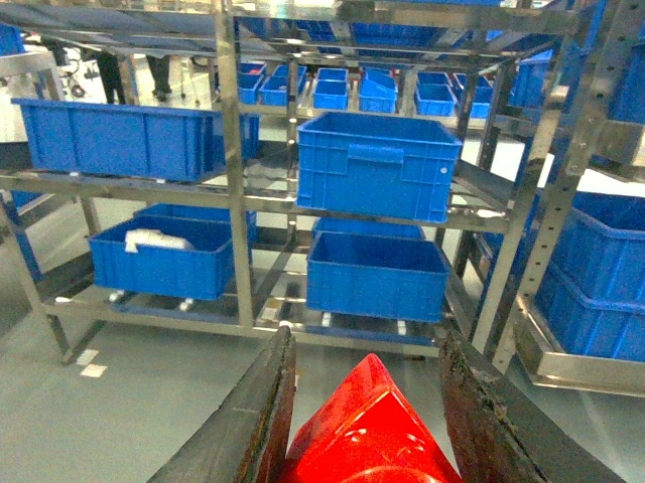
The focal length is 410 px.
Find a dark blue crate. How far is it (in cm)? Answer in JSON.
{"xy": [388, 277], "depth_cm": 118.4}
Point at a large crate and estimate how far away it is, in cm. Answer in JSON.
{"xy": [198, 274], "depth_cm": 124.8}
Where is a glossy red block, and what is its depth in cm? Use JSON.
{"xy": [366, 437], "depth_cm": 7.8}
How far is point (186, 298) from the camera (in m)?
1.30
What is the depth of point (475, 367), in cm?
7.9
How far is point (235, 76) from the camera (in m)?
0.84
